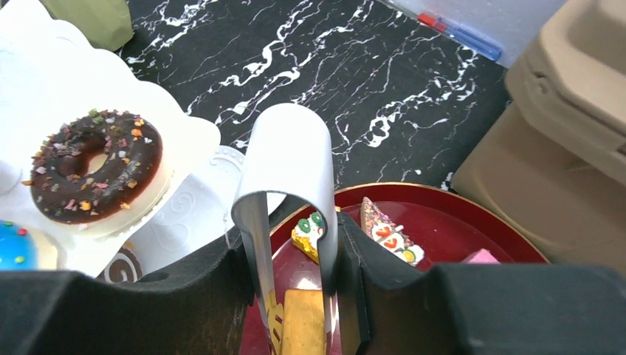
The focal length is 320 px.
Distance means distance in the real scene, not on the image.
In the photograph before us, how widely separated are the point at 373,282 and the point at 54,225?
0.17m

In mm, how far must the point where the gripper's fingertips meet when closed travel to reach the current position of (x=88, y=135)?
117

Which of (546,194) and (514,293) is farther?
(546,194)

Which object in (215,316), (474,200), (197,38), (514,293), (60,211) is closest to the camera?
(514,293)

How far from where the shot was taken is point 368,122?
363 mm

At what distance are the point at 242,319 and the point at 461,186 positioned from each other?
26.4 cm

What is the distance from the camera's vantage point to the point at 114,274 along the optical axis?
0.26m

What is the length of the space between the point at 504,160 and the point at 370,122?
156mm

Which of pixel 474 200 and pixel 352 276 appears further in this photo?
pixel 474 200

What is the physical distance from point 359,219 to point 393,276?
22.9 centimetres

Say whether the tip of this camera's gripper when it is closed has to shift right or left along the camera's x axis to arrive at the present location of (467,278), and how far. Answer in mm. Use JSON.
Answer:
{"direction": "right", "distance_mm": 24}

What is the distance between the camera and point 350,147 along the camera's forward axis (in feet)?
1.15

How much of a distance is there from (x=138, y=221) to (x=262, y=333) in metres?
0.16

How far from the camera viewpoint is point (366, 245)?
3.89 inches

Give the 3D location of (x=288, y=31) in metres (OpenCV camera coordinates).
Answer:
(-0.033, -0.196, 0.420)

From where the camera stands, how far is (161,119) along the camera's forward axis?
0.18m

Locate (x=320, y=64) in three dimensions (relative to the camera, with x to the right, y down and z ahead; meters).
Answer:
(0.008, -0.144, 0.397)

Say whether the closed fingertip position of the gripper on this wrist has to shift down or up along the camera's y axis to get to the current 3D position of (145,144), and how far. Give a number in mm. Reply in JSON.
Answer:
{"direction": "up", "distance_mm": 36}

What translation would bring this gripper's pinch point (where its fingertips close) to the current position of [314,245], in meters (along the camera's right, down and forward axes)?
(0.008, 0.035, 0.115)

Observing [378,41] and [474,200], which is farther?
[378,41]

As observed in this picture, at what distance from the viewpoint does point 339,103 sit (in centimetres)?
37.3

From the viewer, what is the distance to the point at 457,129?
1.180ft

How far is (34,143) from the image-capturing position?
19.2 cm

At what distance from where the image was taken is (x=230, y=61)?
0.40 m

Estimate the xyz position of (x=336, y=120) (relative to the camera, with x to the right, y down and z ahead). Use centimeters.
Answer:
(2.6, -6.9, 36.4)

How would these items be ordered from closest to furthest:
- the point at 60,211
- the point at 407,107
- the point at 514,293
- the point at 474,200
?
1. the point at 514,293
2. the point at 60,211
3. the point at 474,200
4. the point at 407,107

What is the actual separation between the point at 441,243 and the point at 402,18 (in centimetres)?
30.9
